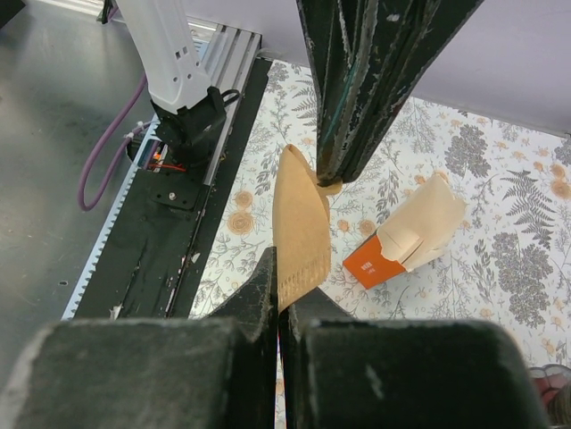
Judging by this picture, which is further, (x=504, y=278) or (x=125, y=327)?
(x=504, y=278)

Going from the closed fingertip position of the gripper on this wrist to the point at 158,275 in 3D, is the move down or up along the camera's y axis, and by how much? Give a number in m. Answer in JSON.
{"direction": "down", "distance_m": 0.066}

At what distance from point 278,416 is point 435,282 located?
0.508 metres

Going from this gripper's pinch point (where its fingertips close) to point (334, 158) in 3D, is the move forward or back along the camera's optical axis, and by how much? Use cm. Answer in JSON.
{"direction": "back", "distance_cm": 3.6}

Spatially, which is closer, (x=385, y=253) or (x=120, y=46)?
(x=385, y=253)

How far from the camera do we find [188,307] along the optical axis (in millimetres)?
480

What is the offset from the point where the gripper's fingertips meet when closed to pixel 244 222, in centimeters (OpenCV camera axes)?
(-5.9, -0.7, 38.9)

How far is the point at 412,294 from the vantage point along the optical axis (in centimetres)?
52.4

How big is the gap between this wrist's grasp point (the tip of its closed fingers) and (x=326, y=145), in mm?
57

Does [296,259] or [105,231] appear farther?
[105,231]

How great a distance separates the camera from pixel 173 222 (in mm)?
519

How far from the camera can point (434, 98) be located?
70.3 cm

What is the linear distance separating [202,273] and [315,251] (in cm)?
42.8

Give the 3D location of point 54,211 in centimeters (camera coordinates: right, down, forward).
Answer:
(-33.4, -0.6, 50.4)

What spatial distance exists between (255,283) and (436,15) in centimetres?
8.6

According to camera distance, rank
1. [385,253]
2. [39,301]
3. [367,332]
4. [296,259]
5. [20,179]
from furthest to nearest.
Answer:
[20,179], [39,301], [385,253], [296,259], [367,332]

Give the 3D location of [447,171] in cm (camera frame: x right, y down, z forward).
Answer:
(29.5, -8.0, 62.7)

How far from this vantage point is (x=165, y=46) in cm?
35.8

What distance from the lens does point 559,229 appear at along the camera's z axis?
1.985 ft

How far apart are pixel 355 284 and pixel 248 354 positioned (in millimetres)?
496

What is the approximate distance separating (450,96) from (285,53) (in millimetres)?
349

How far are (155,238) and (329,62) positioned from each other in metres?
0.446

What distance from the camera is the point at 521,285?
0.552m

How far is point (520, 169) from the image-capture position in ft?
2.134

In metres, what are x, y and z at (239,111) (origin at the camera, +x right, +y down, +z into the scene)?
(-0.080, -0.188, 0.628)

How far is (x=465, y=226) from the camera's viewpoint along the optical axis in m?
0.584

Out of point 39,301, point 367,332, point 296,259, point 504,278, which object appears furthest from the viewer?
point 504,278
